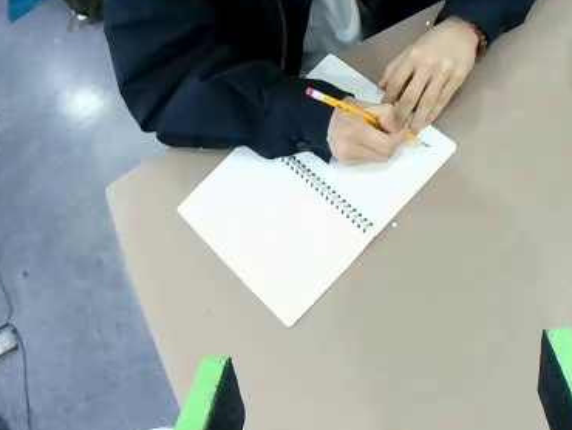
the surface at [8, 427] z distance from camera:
65.5 inches
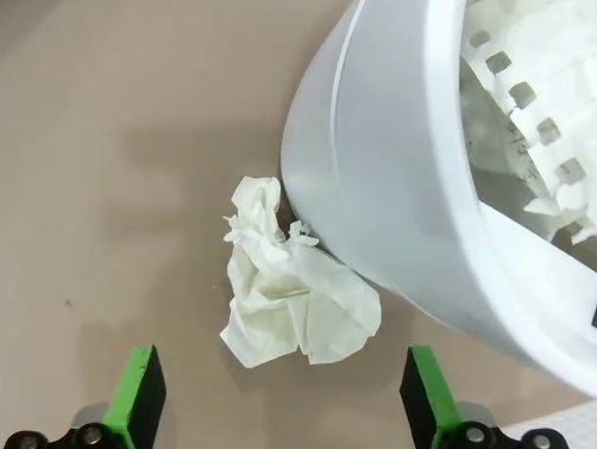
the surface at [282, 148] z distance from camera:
7.0 inches
